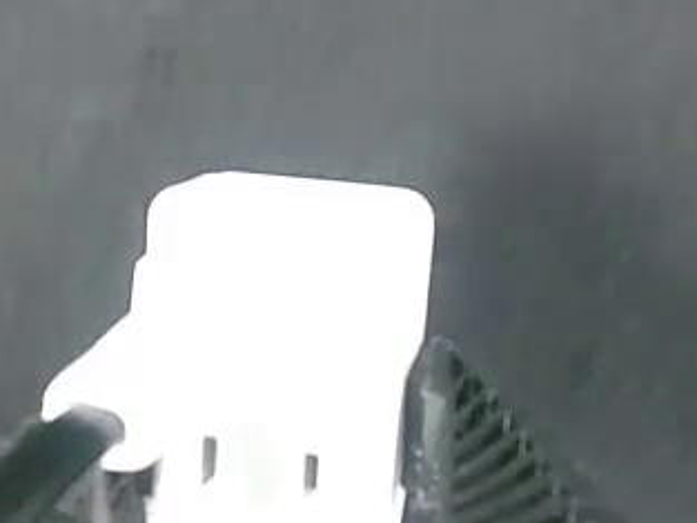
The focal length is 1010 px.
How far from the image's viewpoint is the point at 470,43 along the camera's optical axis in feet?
0.594

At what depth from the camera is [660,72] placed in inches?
7.21

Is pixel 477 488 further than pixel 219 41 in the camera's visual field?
No

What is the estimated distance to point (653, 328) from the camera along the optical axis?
0.190 m

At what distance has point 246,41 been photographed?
0.179m

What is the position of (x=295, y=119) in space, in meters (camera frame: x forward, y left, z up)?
(0.182, 0.010, 0.026)

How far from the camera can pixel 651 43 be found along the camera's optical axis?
18.2 cm

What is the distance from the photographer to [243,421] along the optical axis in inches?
4.77

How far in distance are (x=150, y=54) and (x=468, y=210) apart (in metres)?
0.064

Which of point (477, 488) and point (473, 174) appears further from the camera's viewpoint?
point (473, 174)

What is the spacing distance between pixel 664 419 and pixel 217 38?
4.27 inches

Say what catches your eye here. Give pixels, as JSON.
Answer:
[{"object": "white block", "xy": [279, 375]}]

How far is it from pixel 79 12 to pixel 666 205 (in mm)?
111

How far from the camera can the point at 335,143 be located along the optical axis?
18.3 centimetres

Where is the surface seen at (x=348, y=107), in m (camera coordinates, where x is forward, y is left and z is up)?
(0.182, 0.000, 0.028)

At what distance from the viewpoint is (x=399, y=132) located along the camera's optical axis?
0.600 ft

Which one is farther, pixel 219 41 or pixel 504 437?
pixel 219 41

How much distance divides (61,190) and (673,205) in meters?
0.111
